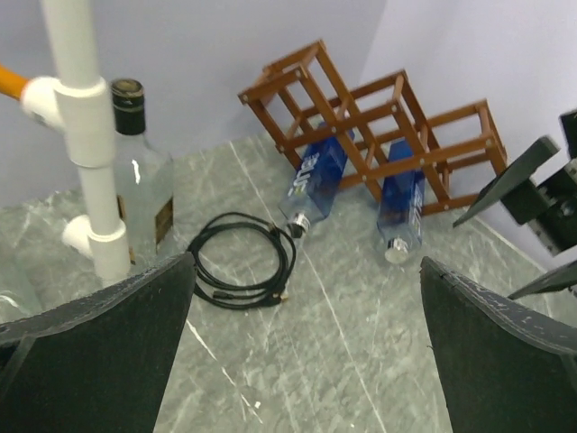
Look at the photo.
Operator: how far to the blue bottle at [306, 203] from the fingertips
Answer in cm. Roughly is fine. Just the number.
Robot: 44
